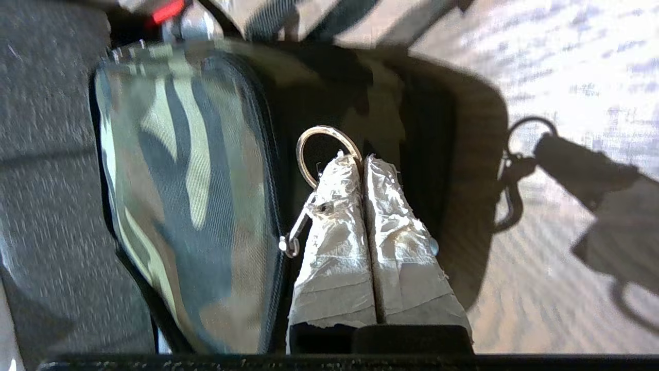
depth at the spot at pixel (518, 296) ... 22.9 cm
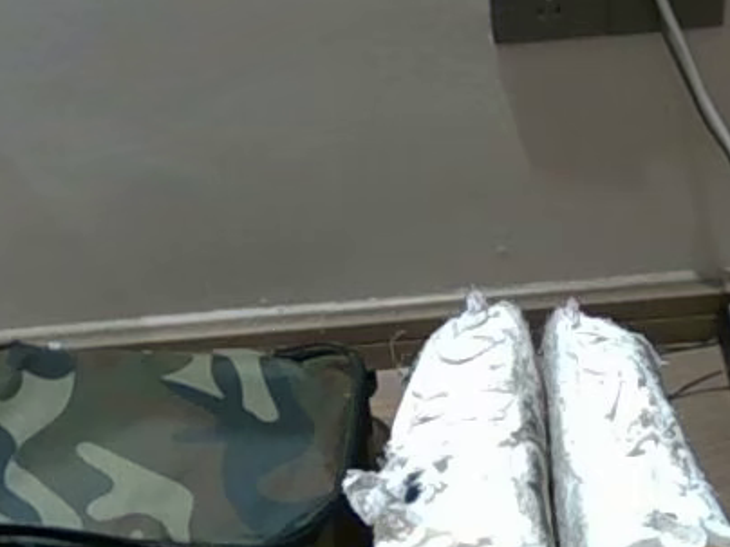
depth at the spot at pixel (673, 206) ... 100.5 cm
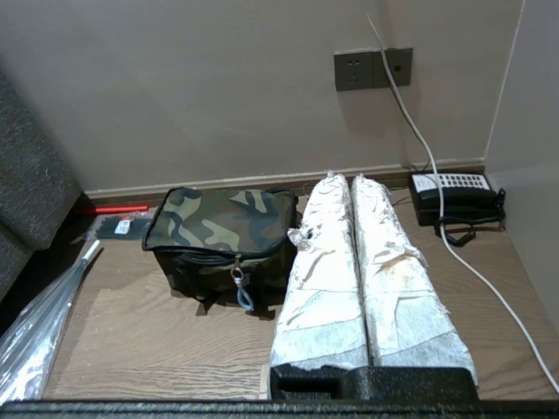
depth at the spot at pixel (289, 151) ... 102.1 cm
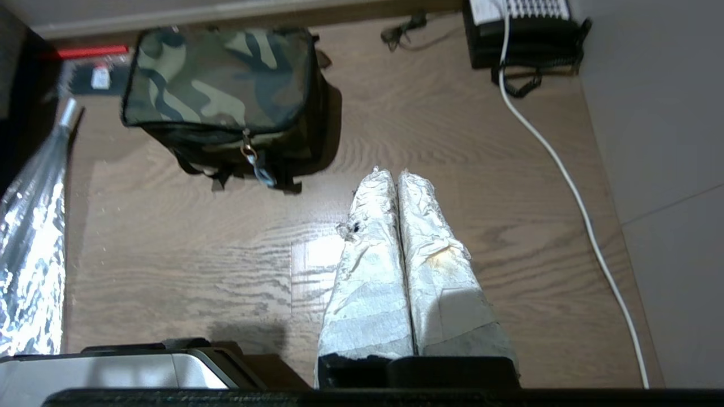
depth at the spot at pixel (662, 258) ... 55.9 cm
